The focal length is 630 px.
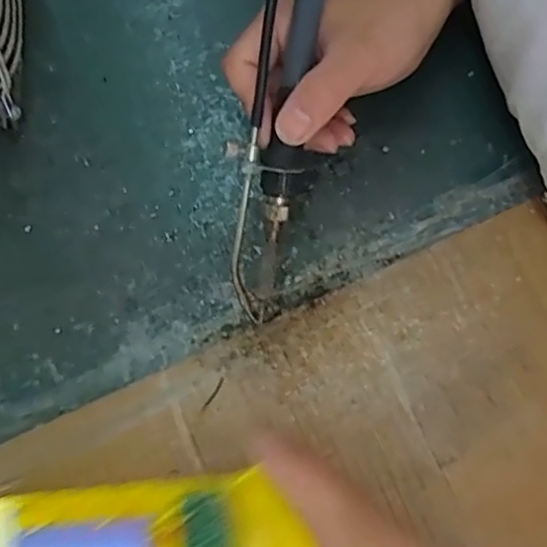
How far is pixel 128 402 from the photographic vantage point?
337 mm

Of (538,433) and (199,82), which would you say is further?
(199,82)

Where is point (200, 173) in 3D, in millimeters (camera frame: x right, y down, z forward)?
(-42, -58, 359)

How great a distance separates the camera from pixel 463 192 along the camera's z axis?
13.64 inches

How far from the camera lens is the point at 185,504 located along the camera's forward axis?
29.1cm

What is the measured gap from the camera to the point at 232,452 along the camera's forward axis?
0.33 m

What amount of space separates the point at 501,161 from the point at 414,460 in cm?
16.7

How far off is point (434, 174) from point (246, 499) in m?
0.19

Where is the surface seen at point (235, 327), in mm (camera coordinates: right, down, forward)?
(-20, 28, 343)

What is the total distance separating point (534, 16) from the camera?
25.3cm

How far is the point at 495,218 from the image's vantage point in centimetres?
34.0

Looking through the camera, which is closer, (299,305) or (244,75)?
(244,75)

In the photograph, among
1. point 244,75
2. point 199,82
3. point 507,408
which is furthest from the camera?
point 199,82

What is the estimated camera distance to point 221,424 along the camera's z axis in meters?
0.33

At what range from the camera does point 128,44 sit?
37.0 centimetres

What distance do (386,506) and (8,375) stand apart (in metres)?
0.20

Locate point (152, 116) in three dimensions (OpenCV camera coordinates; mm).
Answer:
(-69, -91, 360)

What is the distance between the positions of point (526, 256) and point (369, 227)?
0.09m

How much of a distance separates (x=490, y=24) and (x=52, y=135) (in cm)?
24.5

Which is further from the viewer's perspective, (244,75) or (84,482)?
(84,482)

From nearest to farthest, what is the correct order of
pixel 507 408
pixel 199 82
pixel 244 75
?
pixel 244 75 < pixel 507 408 < pixel 199 82

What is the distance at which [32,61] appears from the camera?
0.36 meters

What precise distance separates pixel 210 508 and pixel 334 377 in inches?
3.52
